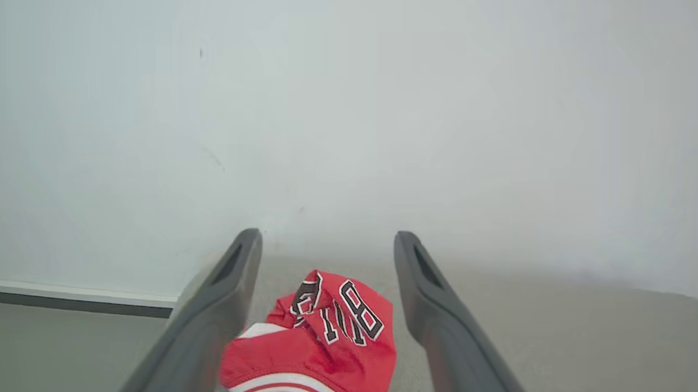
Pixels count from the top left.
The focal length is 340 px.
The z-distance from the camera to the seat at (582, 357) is 47.1 cm.
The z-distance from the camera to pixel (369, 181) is 61.3 cm.
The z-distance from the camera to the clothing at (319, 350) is 30.4 cm.
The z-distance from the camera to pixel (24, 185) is 53.1 cm.
